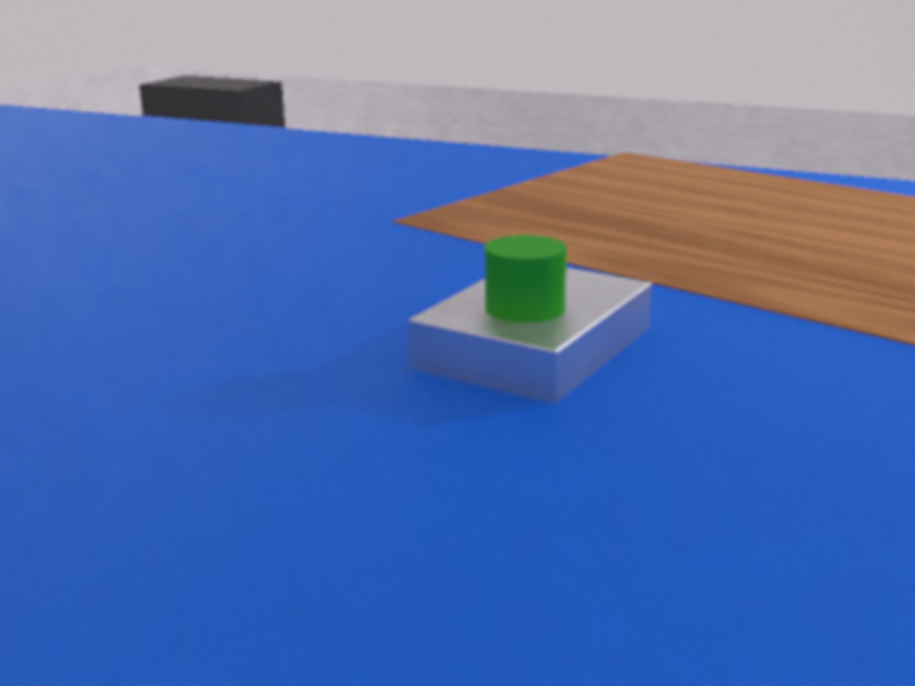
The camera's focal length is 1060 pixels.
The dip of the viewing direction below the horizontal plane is 22 deg.
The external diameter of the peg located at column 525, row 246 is 29 millimetres.
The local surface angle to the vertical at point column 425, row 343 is 0 deg.
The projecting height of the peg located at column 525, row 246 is 23 millimetres.
